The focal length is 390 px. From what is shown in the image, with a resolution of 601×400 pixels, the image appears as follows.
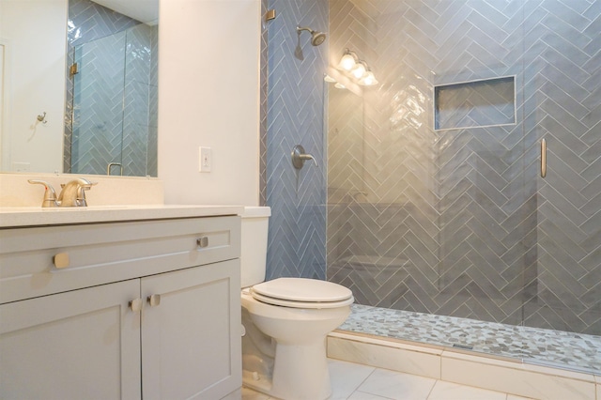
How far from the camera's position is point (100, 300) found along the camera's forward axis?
1.01 m

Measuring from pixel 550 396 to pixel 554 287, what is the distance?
89 centimetres

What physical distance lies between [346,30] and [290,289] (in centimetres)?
207

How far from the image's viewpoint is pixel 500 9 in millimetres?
2551

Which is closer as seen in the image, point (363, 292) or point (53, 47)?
point (53, 47)

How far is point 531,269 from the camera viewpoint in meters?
2.44

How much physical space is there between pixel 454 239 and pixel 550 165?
0.73 meters

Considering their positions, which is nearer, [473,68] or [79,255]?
[79,255]

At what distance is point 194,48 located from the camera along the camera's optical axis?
1918mm

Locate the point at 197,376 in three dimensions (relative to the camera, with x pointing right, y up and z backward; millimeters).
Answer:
(-335, -574, -1286)

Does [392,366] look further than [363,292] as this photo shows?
No

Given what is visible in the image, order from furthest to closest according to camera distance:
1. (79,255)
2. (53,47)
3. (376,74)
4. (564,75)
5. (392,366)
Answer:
(376,74) > (564,75) > (392,366) > (53,47) > (79,255)

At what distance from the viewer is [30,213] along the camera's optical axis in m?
0.87

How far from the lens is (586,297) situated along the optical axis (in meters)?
2.32

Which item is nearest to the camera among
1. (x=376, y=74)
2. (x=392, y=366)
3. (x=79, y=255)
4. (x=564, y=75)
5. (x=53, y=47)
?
(x=79, y=255)

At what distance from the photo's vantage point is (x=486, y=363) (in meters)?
1.82

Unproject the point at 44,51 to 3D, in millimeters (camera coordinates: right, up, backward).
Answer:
(-901, 524, -1389)

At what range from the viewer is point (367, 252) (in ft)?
9.39

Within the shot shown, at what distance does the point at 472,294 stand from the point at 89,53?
250cm

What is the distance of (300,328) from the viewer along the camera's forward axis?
5.16ft

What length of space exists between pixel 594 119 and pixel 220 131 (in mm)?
2183

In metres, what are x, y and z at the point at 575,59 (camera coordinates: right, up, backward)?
(1.66, 0.85, -2.38)

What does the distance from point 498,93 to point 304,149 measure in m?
1.32
